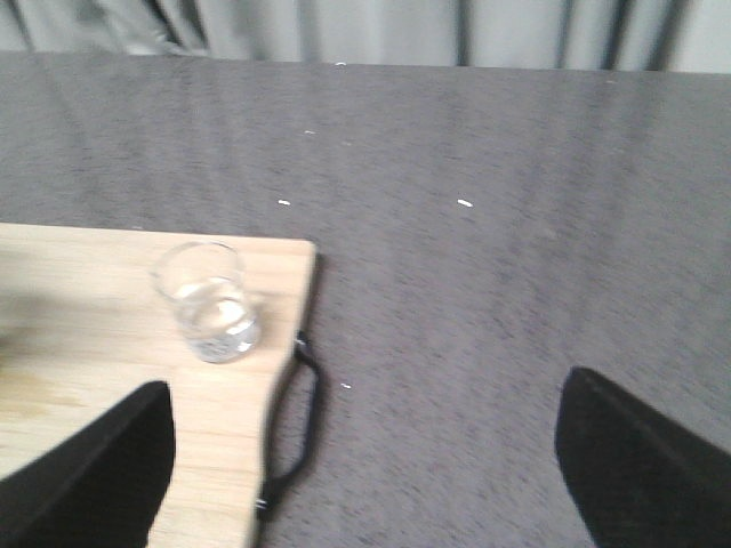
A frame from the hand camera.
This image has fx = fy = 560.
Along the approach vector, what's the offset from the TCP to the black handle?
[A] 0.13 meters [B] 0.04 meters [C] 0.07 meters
A
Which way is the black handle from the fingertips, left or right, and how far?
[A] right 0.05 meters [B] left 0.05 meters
B
